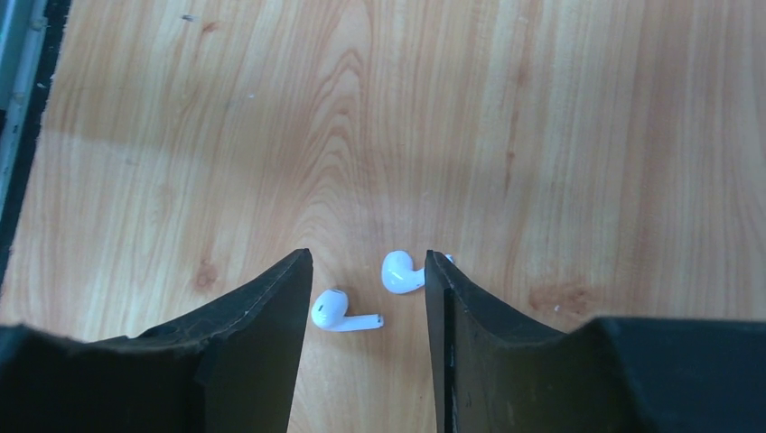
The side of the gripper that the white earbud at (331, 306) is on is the left.
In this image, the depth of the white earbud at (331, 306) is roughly 6.8 inches.
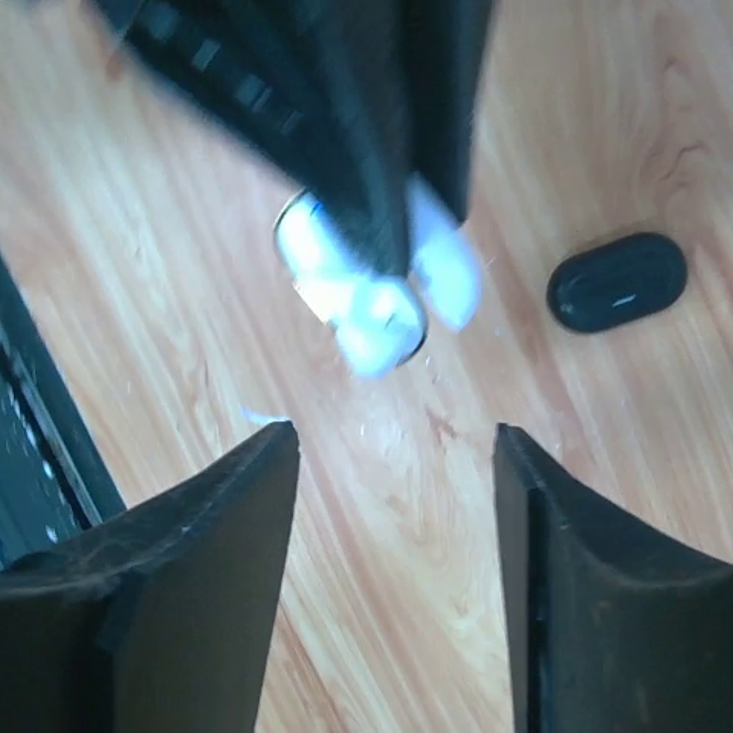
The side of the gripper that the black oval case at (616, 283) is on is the right.
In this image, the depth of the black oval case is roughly 12.1 inches.
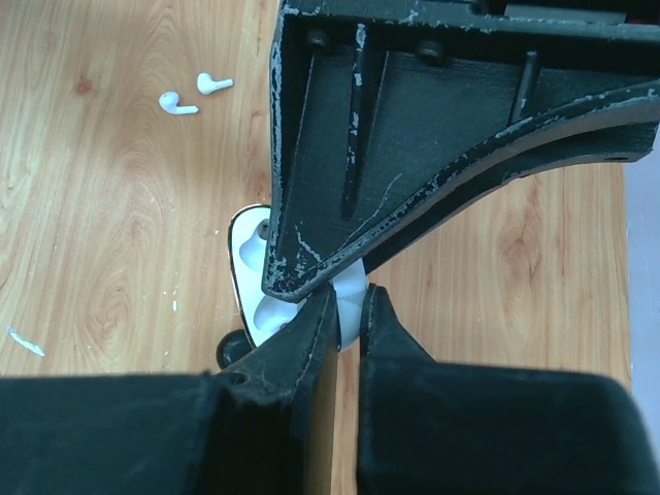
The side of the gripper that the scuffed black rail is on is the right.
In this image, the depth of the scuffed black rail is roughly 4.3 inches.
